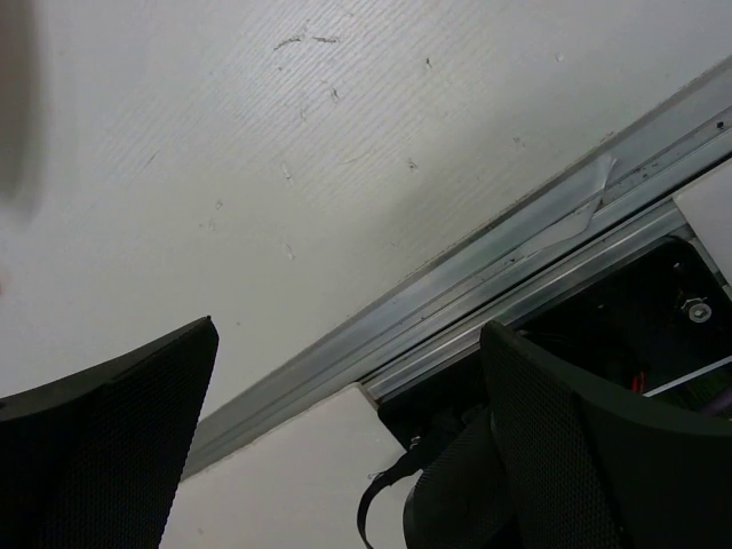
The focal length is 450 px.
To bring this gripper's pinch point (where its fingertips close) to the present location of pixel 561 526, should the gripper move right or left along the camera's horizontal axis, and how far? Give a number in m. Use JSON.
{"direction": "right", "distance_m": 0.046}

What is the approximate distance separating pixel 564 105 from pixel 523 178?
1.49 inches

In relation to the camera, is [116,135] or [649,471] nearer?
[649,471]

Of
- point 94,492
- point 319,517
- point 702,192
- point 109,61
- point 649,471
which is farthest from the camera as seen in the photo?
point 319,517

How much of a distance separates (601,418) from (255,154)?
0.23 m

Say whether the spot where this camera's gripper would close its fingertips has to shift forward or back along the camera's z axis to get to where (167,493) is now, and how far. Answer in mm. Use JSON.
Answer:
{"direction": "back", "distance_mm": 33}

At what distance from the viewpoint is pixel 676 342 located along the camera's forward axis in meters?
0.23

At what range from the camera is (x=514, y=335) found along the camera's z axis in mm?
129

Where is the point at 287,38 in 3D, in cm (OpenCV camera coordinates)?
(-4.1, -12.6, 23.1)

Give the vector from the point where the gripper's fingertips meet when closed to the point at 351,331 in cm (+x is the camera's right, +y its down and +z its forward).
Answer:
(-0.3, 1.5, 13.5)

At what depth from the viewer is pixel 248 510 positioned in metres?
0.35

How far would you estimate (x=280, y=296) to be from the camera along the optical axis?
0.939 ft

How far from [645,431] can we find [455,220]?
0.19m

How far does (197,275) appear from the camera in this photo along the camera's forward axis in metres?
0.30

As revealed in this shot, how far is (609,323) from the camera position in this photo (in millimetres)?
238

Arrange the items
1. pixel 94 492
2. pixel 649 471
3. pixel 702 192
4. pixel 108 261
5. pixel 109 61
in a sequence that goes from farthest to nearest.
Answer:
pixel 108 261, pixel 109 61, pixel 702 192, pixel 94 492, pixel 649 471

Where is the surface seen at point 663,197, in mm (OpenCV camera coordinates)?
(147, -42, 219)

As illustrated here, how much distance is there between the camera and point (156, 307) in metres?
0.31

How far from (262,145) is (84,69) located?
121 millimetres

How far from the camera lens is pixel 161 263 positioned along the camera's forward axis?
300mm

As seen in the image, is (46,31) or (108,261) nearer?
(46,31)

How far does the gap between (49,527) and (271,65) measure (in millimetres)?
226

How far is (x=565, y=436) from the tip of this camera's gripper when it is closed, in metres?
0.08

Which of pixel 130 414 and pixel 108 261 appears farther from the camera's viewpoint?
pixel 108 261

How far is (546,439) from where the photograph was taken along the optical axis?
0.321 ft

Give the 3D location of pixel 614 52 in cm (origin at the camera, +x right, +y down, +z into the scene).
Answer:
(11.2, -10.3, 19.9)

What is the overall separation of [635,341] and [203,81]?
27.7 cm
